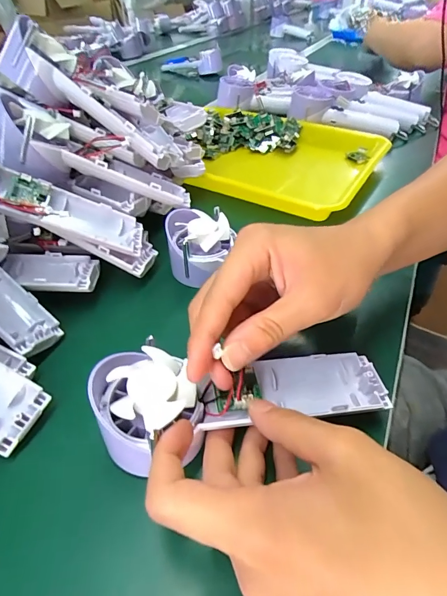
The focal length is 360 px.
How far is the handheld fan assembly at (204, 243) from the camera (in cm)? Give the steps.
Edge pixels: (198, 209), (198, 288)
Actual size ≈ 7.2 cm
Size in pixels = 288 − 209 = 79 px
Depth = focal length × actual size / size in pixels = 360 × 7.2 / 79 = 32.8 cm
